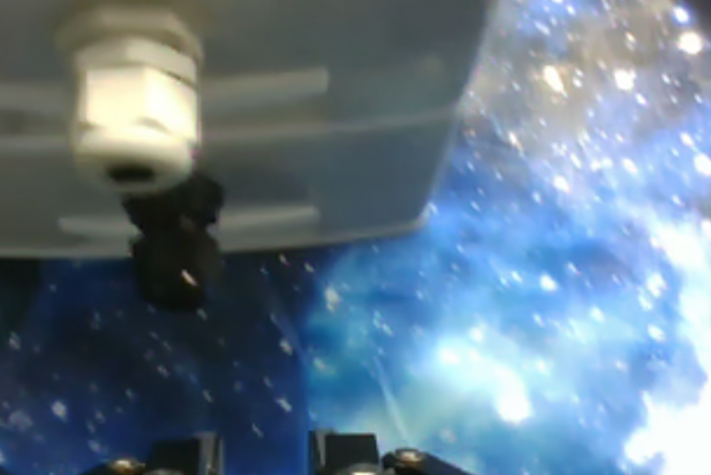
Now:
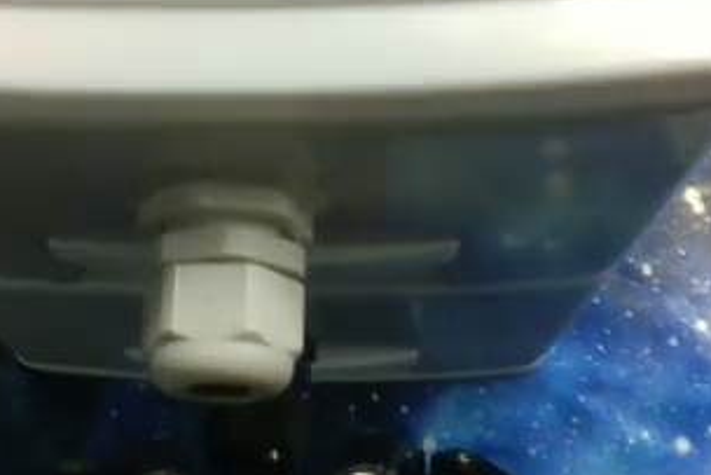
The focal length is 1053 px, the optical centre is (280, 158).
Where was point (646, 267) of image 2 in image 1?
[512, 137]
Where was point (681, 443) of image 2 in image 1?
[546, 281]
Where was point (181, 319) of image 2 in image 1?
[93, 111]
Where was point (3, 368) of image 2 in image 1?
out of view
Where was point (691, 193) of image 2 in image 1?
[549, 70]
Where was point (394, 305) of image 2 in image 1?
[285, 150]
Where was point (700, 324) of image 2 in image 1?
[559, 181]
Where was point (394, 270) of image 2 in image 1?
[278, 105]
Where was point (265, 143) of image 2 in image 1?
out of view
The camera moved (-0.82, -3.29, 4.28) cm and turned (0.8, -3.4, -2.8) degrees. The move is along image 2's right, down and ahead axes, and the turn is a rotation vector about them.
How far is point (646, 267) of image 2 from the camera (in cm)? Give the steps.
In image 1: (512, 137)
Lens distortion: small
With the camera's turn undone = (512, 137) rotated by (-0.8, 3.4, 2.8) degrees = (579, 165)
Parallax in y = 165 - 267 = -102 px
Pixels from centre = 165 - 158 = 7 px
Depth = (focal length · move down - pixels from centre · move ahead) / parallax = (1053 · (-3.29) - 7 · 4.28) / (-102) = (-3464.37 - 29.96) / (-102) = -3494.33 / (-102) = 34.3 cm
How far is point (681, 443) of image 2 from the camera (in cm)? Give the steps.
In image 1: (546, 281)
Lens distortion: small
With the camera's turn undone = (546, 281) rotated by (-0.8, 3.4, 2.8) degrees = (607, 313)
Parallax in y = 313 - 443 = -130 px
Pixels from centre = 313 - 158 = 155 px
Depth = (focal length · move down - pixels from centre · move ahead) / parallax = (1053 · (-3.29) - 155 · 4.28) / (-130) = (-3464.37 - 663.4) / (-130) = -4127.77 / (-130) = 31.8 cm
